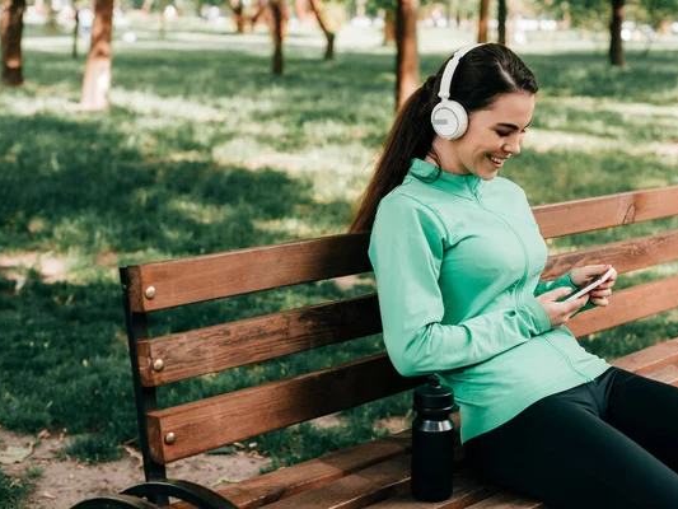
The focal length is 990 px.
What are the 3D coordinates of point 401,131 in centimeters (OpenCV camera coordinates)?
(19, -37, 294)

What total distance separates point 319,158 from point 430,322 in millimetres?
8674

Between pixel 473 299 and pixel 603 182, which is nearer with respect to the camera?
pixel 473 299

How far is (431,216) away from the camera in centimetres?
268

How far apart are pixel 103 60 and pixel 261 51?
75.0 ft

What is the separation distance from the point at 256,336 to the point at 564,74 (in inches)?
966

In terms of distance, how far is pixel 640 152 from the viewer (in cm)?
1260

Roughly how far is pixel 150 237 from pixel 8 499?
4178 mm

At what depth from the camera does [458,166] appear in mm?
2831

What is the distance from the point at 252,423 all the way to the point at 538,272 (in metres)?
0.94

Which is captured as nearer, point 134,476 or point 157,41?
point 134,476

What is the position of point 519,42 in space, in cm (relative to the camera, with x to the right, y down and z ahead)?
(1015, -1190, 5544)

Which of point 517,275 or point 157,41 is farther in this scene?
point 157,41

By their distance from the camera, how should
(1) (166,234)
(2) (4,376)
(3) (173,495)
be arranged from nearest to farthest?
1. (3) (173,495)
2. (2) (4,376)
3. (1) (166,234)

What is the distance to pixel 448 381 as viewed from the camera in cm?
275

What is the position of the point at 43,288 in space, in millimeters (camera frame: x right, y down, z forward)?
(-1946, 222, 6498)

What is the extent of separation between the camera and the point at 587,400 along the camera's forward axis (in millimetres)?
2699

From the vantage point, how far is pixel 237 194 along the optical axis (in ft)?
30.0

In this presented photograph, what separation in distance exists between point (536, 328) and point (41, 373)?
3.21 metres

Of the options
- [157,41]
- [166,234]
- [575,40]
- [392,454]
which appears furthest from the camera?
[575,40]

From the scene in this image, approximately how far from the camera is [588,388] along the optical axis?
276 centimetres

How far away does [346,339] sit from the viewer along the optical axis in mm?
3029

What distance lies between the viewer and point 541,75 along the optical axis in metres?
26.2
